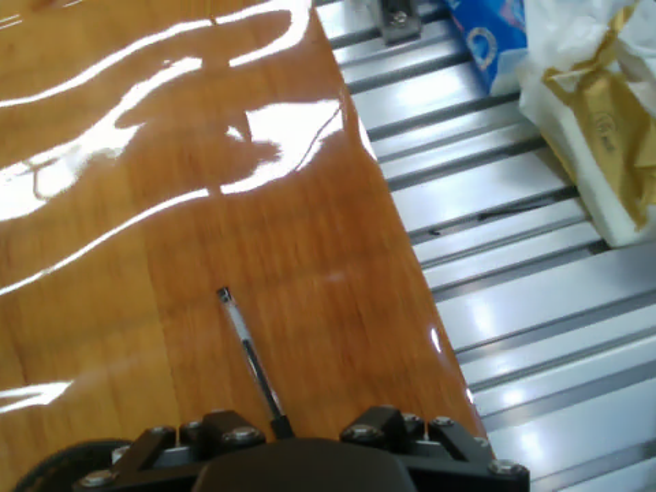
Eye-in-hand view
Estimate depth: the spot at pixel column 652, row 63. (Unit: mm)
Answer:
358
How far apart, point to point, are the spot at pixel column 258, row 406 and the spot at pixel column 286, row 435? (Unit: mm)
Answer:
24
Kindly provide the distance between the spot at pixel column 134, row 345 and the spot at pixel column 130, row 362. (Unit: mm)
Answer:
11
